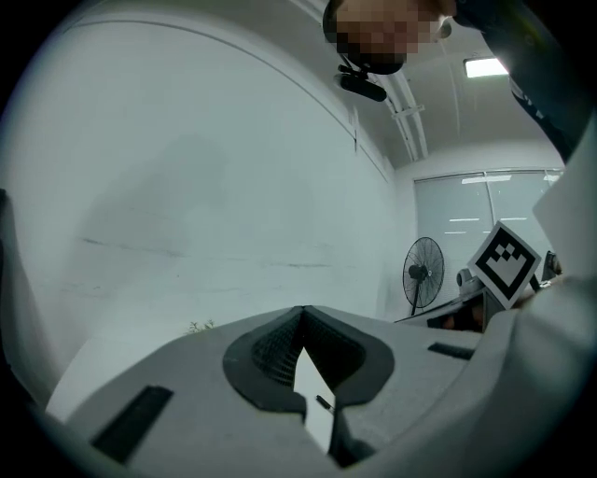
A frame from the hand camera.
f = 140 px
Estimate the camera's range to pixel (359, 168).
113.6cm
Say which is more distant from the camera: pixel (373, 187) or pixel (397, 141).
Pixel (397, 141)
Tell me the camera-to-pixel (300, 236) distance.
66.9cm
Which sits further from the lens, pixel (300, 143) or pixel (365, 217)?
Pixel (365, 217)
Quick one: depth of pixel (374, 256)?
129.1cm
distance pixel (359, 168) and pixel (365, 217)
44.4cm
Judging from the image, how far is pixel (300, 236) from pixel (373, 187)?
114.4cm
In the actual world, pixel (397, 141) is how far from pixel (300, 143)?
260.0cm
